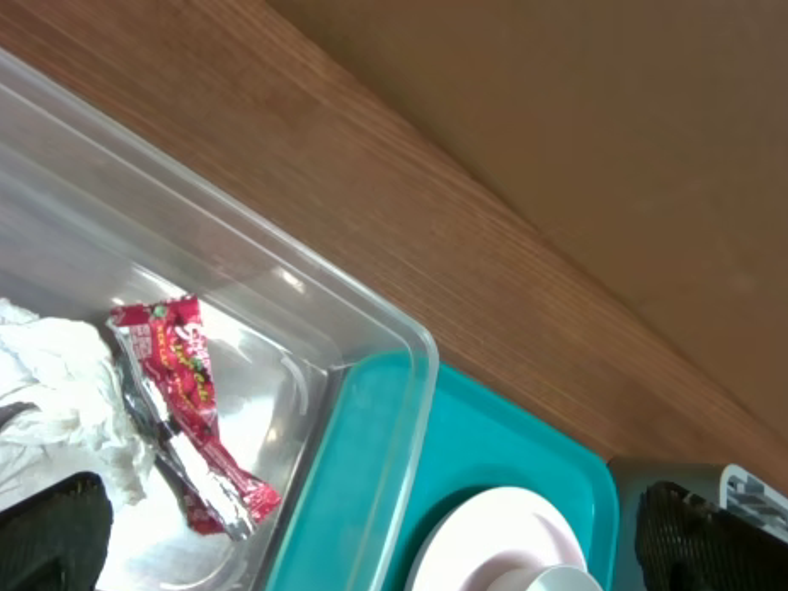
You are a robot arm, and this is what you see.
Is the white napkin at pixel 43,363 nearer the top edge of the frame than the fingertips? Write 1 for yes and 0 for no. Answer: 1
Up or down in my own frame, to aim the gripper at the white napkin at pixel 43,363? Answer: Down
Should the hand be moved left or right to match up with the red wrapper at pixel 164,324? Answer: Left
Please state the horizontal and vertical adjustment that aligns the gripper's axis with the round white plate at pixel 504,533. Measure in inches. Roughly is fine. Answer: 4 in right; 11 in down
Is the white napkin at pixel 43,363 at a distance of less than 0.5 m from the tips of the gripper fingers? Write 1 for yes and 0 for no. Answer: 1
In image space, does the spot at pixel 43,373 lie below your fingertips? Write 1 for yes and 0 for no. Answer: 0
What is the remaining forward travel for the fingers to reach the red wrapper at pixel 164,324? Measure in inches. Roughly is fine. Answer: 7 in
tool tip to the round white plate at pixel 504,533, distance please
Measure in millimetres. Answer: 370 mm
